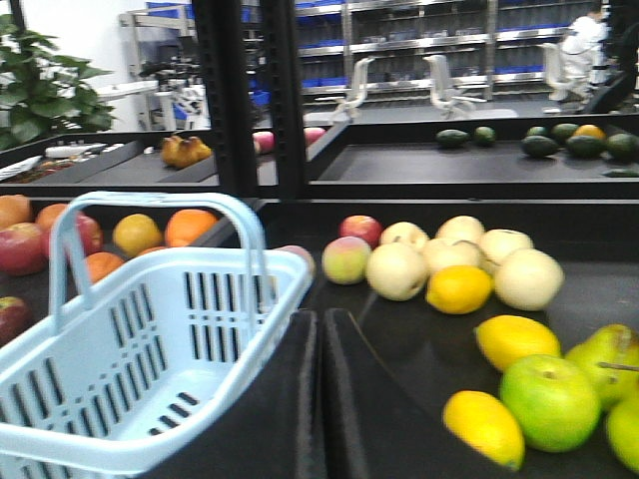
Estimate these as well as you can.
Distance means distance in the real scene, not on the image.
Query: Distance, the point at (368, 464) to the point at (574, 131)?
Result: 61.9in
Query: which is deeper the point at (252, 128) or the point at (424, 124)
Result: the point at (424, 124)
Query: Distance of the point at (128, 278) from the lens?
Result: 19.9in
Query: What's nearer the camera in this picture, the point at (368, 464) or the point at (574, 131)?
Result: the point at (368, 464)
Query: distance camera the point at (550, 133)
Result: 58.7in
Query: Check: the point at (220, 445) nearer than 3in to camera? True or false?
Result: true
